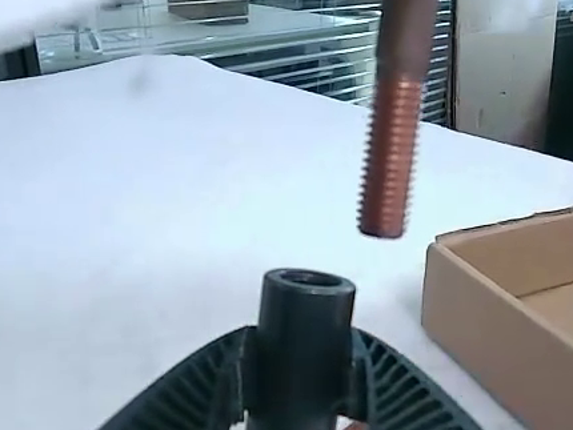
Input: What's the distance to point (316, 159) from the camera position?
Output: about 47.5 centimeters
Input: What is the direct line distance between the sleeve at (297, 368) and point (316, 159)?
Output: about 36.4 centimeters
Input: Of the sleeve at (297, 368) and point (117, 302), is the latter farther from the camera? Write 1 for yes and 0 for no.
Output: 1
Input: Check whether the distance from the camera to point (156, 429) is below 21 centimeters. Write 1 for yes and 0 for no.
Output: 1
